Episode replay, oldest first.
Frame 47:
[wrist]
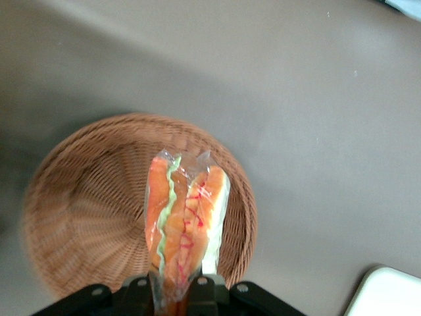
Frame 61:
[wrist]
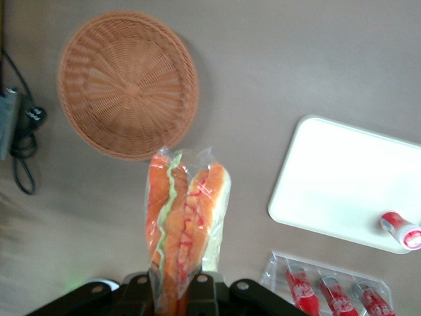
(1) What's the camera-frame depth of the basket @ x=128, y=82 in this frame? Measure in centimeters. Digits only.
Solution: 55.2
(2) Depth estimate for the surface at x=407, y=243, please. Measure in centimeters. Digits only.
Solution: 54.2
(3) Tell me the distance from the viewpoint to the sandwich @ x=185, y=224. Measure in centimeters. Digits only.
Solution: 14.6
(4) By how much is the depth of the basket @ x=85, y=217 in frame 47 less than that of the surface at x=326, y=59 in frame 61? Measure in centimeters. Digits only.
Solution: 18.3
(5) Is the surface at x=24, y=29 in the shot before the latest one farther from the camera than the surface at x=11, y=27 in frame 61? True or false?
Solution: False
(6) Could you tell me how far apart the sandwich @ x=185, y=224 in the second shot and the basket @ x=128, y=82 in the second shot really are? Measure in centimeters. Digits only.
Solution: 48.4
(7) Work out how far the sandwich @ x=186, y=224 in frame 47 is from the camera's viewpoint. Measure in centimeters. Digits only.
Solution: 14.0
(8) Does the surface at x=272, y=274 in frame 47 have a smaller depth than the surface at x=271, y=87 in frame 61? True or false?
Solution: True
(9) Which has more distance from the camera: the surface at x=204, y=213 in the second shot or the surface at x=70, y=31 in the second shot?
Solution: surface at x=70, y=31 in the second shot
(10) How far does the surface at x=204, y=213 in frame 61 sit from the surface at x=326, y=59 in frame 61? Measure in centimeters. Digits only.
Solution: 51.3
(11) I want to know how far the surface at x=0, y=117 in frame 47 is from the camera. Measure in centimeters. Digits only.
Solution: 33.0
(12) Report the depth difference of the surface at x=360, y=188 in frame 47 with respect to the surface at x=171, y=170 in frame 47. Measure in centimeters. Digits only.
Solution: 22.8
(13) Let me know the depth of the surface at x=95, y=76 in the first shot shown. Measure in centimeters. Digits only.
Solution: 33.5
